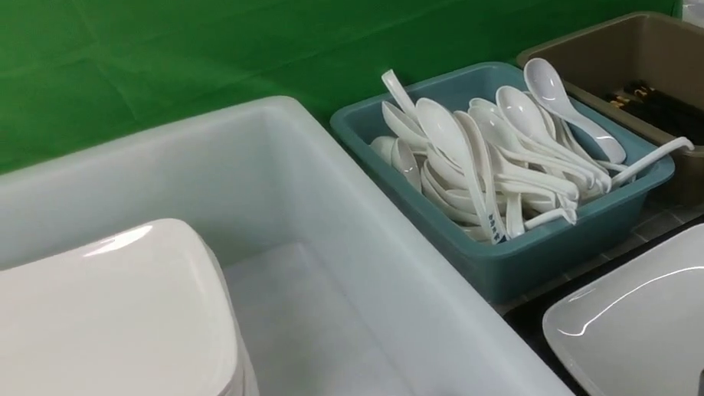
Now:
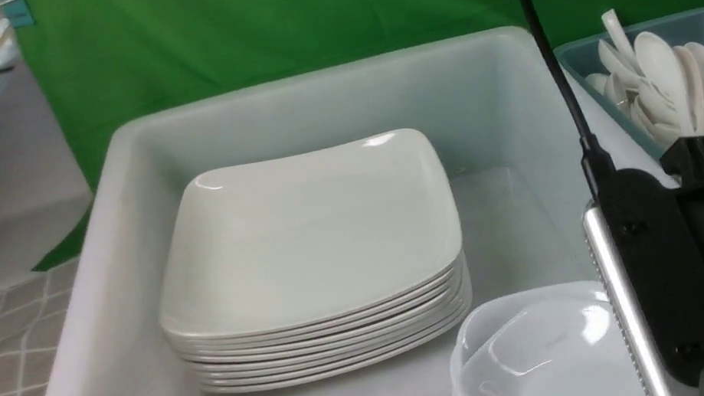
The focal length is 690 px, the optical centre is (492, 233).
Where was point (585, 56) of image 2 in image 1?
[369, 118]
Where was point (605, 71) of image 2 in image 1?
[391, 134]
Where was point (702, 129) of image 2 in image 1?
[490, 194]
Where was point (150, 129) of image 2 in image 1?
out of view
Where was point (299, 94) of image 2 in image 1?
[24, 192]
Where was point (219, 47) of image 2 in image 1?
out of view
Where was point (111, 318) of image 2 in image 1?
out of view
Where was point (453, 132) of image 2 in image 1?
[227, 214]
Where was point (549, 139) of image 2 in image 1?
[333, 219]
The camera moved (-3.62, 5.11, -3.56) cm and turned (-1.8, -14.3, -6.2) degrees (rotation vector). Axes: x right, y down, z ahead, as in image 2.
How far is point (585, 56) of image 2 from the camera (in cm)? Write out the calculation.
Match in image 1: (369, 118)
Lens distortion: small
With the camera's turn undone = (369, 118) rotated by (1.8, 14.3, 6.2) degrees = (556, 94)
Parallax in y = 94 − 56 = 38 px
Pixels from centre = 94 − 233 = -139 px
Depth = (focal length × move down − pixels from centre × move ahead) / parallax = (690 × 5.11 − (-139) × (-3.56)) / 38 = (3525.9 − 494.84) / 38 = 3031.06 / 38 = 79.8 cm
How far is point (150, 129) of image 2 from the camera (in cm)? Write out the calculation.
Match in image 1: out of view, so can't triangulate
Depth by eye ≈ 65.6 cm
